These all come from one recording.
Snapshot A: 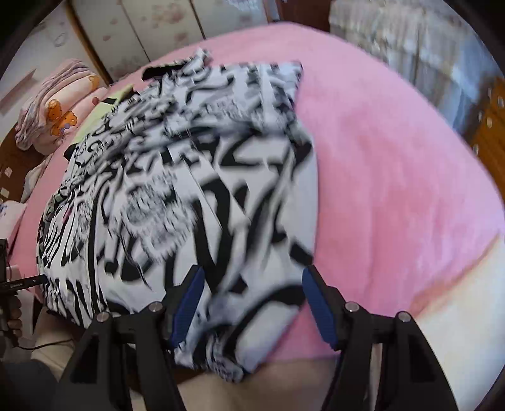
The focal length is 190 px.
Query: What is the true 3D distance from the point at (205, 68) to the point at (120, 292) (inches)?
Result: About 20.7 in.
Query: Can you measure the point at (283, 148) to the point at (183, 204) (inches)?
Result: About 4.6 in.
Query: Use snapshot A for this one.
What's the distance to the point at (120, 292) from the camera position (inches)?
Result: About 6.0 in.
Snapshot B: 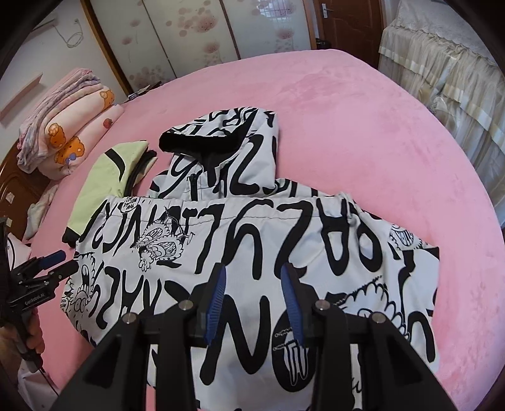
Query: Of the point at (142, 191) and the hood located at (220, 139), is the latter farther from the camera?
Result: No.
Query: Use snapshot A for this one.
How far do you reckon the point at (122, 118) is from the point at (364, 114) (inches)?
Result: About 20.4 in.
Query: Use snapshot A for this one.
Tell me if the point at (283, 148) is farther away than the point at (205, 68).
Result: No.
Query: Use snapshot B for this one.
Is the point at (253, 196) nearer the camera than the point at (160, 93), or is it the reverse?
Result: The point at (253, 196).
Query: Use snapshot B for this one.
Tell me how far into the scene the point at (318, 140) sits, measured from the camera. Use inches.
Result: About 13.0 in.
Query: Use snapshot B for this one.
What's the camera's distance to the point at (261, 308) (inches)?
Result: About 7.6 in.
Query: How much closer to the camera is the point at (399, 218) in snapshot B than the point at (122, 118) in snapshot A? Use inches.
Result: 5.6 in.
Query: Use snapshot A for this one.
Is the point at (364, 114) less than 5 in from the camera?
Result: No.
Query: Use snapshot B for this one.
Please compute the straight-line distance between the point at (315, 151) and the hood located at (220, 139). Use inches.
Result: About 6.7 in.
